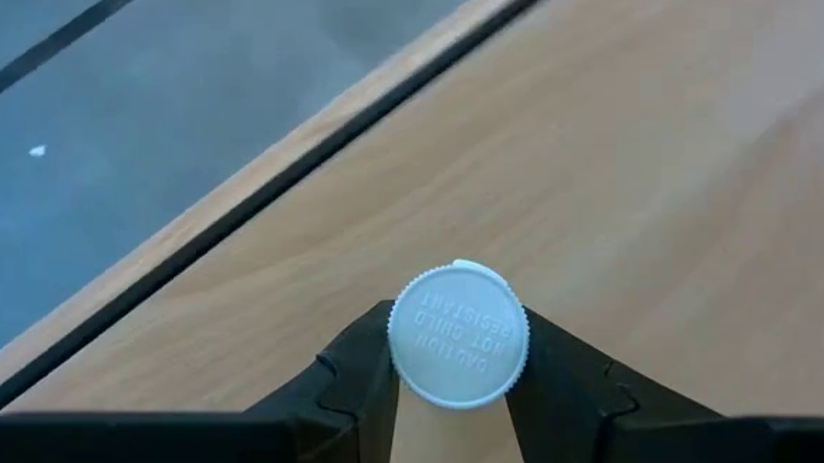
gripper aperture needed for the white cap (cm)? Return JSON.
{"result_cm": 2.5}
